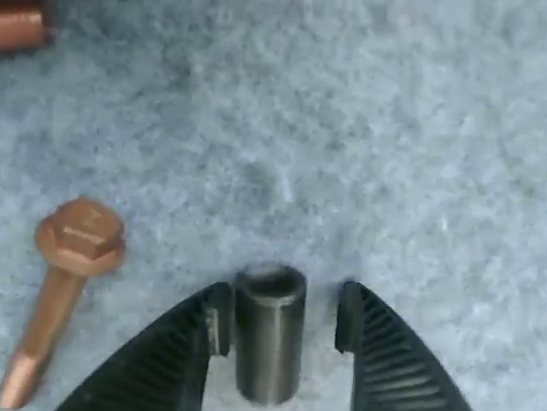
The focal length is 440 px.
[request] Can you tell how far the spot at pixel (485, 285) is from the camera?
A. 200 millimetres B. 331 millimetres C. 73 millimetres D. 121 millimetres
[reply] D.
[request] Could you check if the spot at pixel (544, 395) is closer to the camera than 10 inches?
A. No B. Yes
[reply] B.
